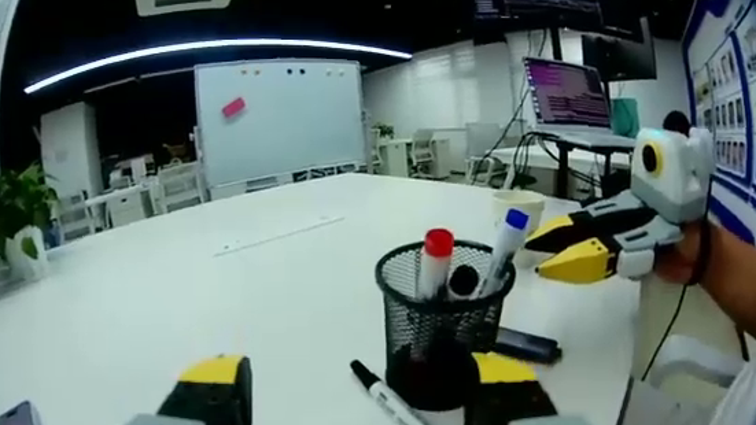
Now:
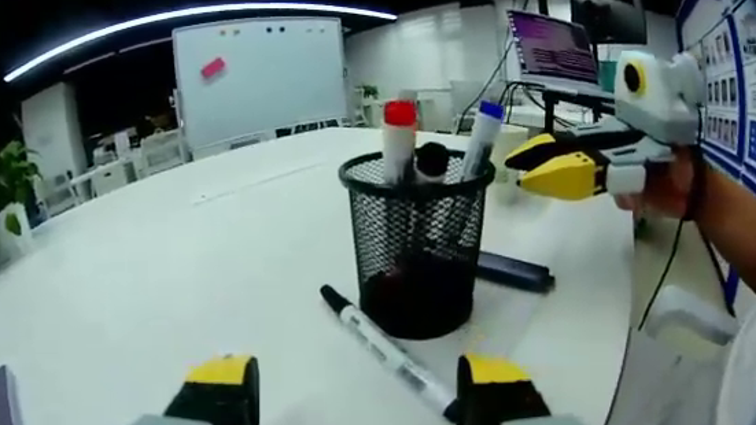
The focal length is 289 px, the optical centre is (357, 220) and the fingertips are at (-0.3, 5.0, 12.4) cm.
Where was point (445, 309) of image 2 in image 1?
[461, 387]
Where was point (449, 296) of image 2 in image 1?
[467, 377]
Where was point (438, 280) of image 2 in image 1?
[457, 361]
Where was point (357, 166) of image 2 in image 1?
[390, 262]
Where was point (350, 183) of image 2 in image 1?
[386, 288]
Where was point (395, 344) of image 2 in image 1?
[418, 417]
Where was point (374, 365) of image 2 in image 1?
out of view
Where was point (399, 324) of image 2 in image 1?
[422, 400]
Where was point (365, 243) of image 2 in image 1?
[397, 336]
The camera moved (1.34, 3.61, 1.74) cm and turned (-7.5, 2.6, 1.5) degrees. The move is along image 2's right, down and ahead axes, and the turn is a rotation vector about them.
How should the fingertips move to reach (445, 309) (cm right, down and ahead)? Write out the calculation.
Same point in image 1: (461, 387)
Lens distortion: too large to triangulate
Depth by eye ≈ 15.7 cm
Right of the camera ≈ 5.1 cm
Down from the camera ≈ 5.2 cm
From the fingertips = (right, down, depth) - fingertips = (5.1, 5.2, 15.7) - (-0.3, 5.0, 12.4) = (5.4, 0.2, 3.3) cm
Would closing now pinch that exact spot? no
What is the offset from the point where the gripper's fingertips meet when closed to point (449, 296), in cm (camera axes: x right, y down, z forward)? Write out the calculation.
Same point in image 1: (467, 377)
Lens distortion: too large to triangulate
Depth by eye ≈ 15.4 cm
Right of the camera ≈ 5.2 cm
Down from the camera ≈ 4.3 cm
From the fingertips = (right, down, depth) - fingertips = (5.2, 4.3, 15.4) - (-0.3, 5.0, 12.4) = (5.5, -0.7, 3.0) cm
Would closing now pinch that exact spot? no
